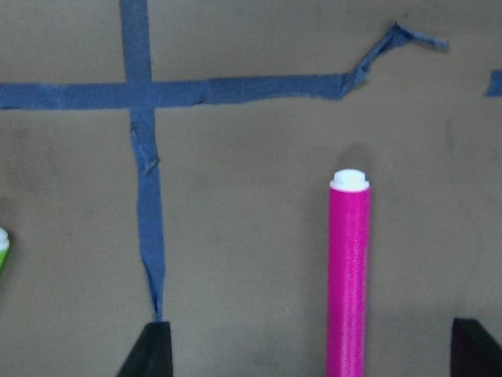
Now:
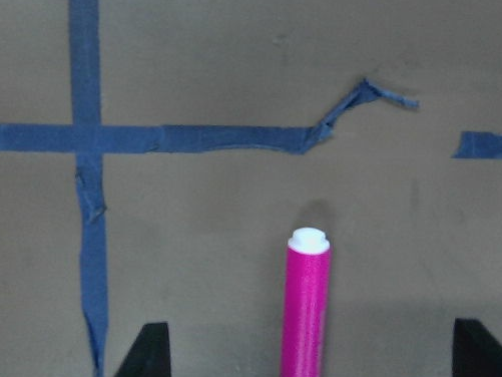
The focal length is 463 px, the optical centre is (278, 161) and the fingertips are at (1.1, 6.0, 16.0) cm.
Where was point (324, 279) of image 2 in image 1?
[366, 216]
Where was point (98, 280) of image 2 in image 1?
[155, 228]
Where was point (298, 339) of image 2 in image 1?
[343, 274]
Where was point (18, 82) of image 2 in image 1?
[75, 45]
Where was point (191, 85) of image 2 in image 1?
[233, 39]
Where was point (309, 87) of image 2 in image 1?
[343, 35]
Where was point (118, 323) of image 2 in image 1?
[174, 268]
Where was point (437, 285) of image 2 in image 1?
[474, 222]
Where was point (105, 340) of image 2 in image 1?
[163, 285]
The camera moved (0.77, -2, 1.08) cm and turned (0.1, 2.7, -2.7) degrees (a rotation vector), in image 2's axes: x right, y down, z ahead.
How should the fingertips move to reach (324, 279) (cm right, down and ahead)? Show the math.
Match in image 1: (366, 216)
Lens distortion: small
Without the rotation = (366, 216) rotated by (-0.1, -2.7, 2.7) degrees = (341, 220)
Shift in y = 220 - 279 = -59 px
Pixels from centre = 220 - 161 = 59 px
Depth = (focal length * move down - pixels from centre * move ahead) / shift = (463 * (-2) - 59 * 1.08) / (-59) = (-926 - 63.72) / (-59) = -989.72 / (-59) = 16.8 cm
Right of the camera = (x - centre x) * depth / focal length = (324 - 278) * 16.8 / 463 = 1.7 cm
Down from the camera = (y - centre y) * depth / focal length = (279 - 161) * 16.8 / 463 = 4.3 cm
From the fingertips = (right, down, depth) - fingertips = (1.7, 4.3, 16.8) - (1.1, 6.0, 16.0) = (0.6, -1.7, 0.8) cm
Would closing now pinch that exact spot? maybe
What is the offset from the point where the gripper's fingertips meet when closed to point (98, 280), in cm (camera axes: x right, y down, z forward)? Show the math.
Match in image 1: (155, 228)
Lens distortion: small
Without the rotation = (155, 228) rotated by (-0.1, -2.7, 2.7) degrees = (128, 223)
Shift in y = 223 - 280 = -57 px
Pixels from centre = 223 - 161 = 62 px
Depth = (focal length * move down - pixels from centre * move ahead) / shift = (463 * (-2) - 62 * 1.08) / (-57) = (-926 - 66.96) / (-57) = -992.96 / (-57) = 17.4 cm
Right of the camera = (x - centre x) * depth / focal length = (98 - 278) * 17.4 / 463 = -6.8 cm
Down from the camera = (y - centre y) * depth / focal length = (280 - 161) * 17.4 / 463 = 4.5 cm
From the fingertips = (right, down, depth) - fingertips = (-6.8, 4.5, 17.4) - (1.1, 6.0, 16.0) = (-7.9, -1.5, 1.4) cm
Would closing now pinch that exact spot? no
